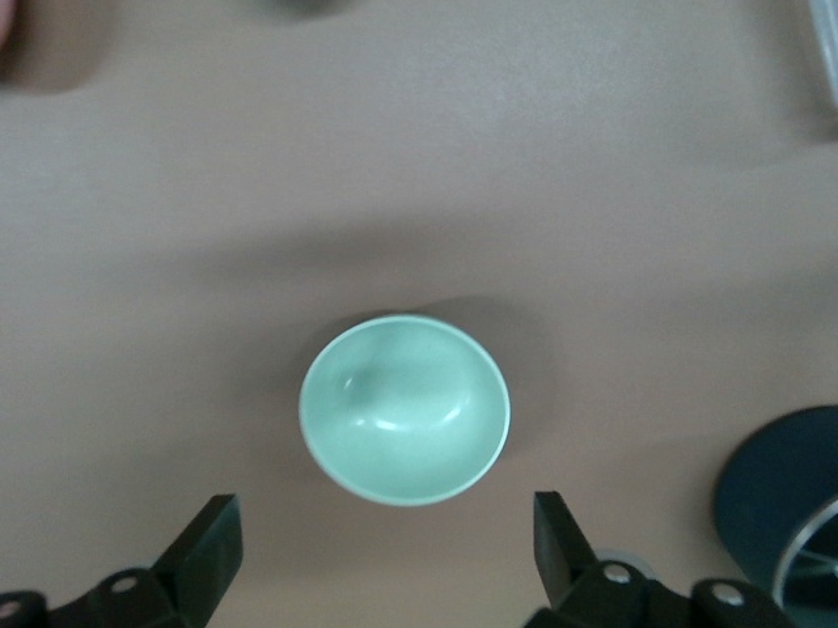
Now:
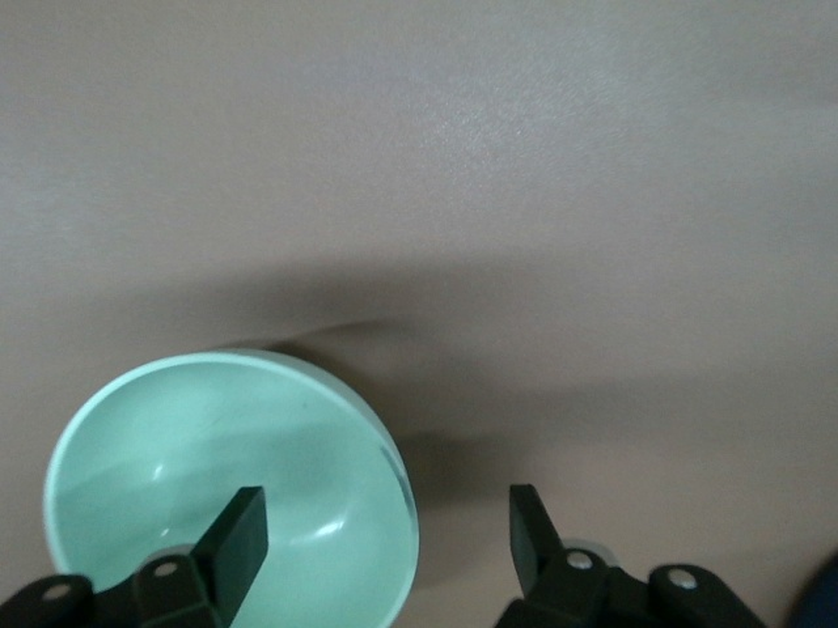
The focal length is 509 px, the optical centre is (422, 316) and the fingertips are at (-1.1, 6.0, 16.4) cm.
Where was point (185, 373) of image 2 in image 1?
[365, 332]
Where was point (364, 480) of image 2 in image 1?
[475, 384]
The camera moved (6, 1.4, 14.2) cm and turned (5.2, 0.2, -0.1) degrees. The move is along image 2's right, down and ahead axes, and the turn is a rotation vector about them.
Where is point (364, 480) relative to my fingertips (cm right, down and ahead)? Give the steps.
In image 1: (475, 384)
Lens distortion: small
Without the rotation = (475, 384) rotated by (-5.2, -0.2, 0.1) degrees = (474, 432)
Disparity in x = 474 - 364 = 110 px
Pixels from centre = 474 - 422 = 52 px
Depth = (focal length · move right - pixels from centre · move ahead) / disparity = (509 · 6 - 52 · 14.2) / 110 = (3054 - 738.4) / 110 = 2315.6 / 110 = 21.1 cm
Right of the camera = (x - centre x) · depth / focal length = (364 - 422) · 21.1 / 509 = -2.4 cm
Down from the camera = (y - centre y) · depth / focal length = (480 - 316) · 21.1 / 509 = 6.8 cm
Offset = (right, down, depth) - fingertips = (-2.4, 6.8, 21.1) - (-1.1, 6.0, 16.4) = (-1.3, 0.8, 4.7) cm
Would the fingertips close on that exact spot? no
